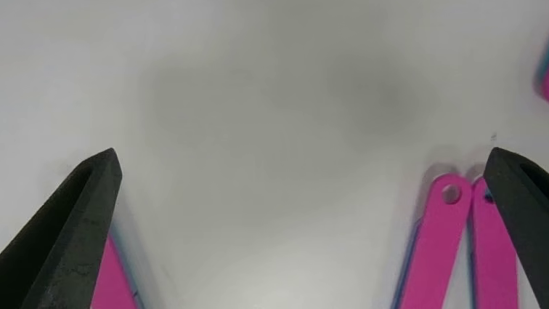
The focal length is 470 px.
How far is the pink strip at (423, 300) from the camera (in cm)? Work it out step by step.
Physical size ≈ 2.0 cm
Edges: (400, 294), (441, 305)
Size in the image = √((441 − 400)² + (305 − 294)²) = 42 px
Depth = focal length × physical size / size in the image = 470 × 2.0 / 42 = 22.4 cm
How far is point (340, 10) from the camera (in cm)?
21.4
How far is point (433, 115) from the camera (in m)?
0.222
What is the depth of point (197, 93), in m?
0.217
